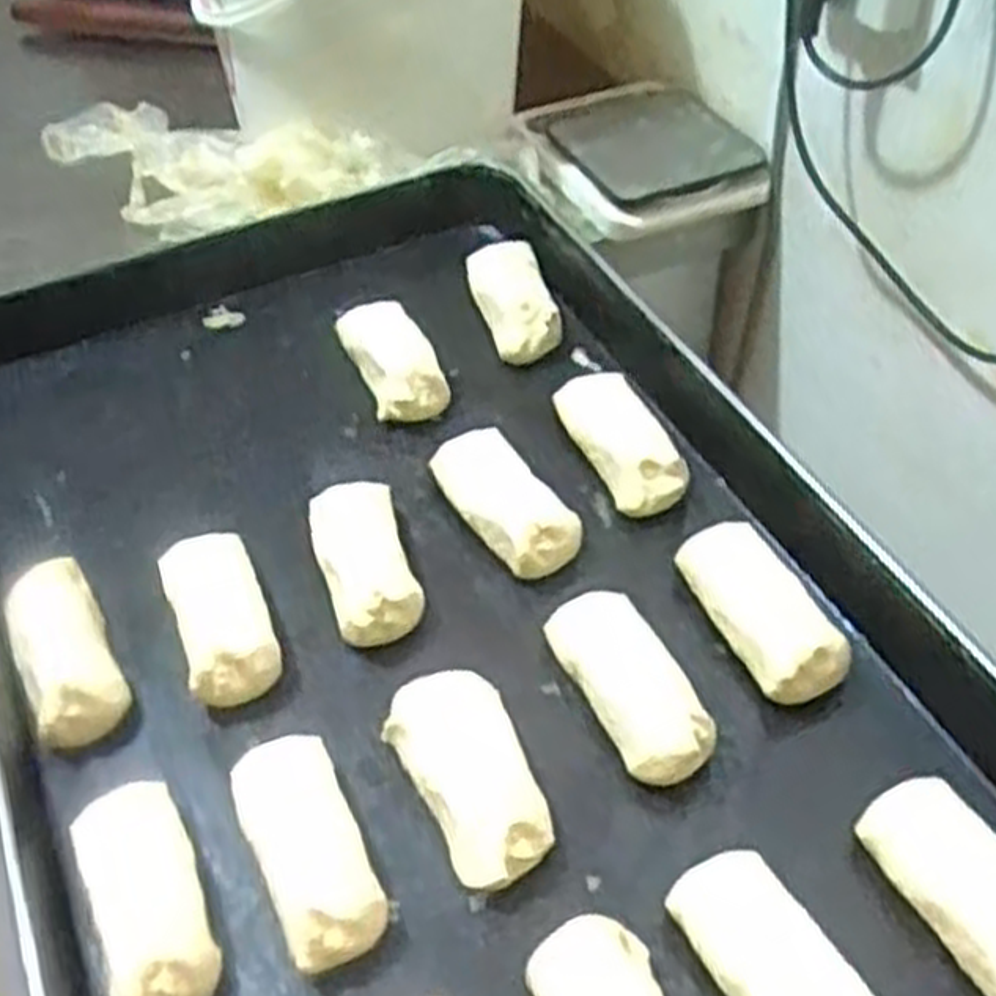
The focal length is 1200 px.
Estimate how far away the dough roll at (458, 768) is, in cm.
51.5
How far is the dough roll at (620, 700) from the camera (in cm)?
54.5
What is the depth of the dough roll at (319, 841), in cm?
49.4
